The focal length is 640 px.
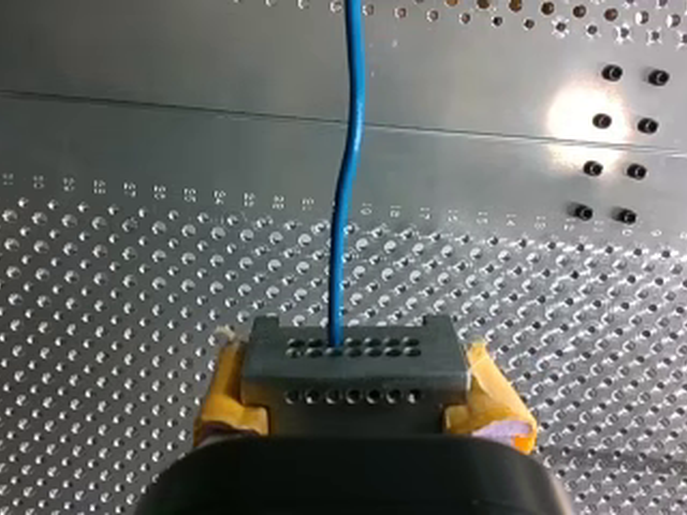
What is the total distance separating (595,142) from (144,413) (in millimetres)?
373

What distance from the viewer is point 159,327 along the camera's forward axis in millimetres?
464

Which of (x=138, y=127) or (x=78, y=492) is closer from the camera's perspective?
(x=138, y=127)

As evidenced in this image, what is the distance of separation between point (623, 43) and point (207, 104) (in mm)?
266

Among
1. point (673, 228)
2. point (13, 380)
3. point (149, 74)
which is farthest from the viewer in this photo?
point (13, 380)

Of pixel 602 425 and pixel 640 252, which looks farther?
pixel 602 425

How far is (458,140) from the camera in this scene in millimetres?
428

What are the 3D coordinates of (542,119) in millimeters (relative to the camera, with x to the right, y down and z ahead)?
(129, -90, 425)

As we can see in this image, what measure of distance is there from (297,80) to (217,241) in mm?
121

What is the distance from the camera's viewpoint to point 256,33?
0.409 m

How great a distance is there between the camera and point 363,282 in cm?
45.5

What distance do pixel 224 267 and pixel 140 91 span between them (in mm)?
127

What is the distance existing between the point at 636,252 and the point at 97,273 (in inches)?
14.79

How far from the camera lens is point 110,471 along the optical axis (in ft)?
1.630

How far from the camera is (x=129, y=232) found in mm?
445

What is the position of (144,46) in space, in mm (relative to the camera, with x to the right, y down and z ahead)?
(-125, -133, 411)

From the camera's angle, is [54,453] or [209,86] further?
[54,453]

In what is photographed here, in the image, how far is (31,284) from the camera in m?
0.456

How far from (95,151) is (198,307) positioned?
126 millimetres

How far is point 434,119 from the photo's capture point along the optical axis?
424 mm

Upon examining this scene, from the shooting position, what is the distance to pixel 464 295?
0.458 m

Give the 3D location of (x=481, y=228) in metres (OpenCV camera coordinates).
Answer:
(0.095, -0.020, 0.445)

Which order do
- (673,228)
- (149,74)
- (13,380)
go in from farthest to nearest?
1. (13,380)
2. (673,228)
3. (149,74)
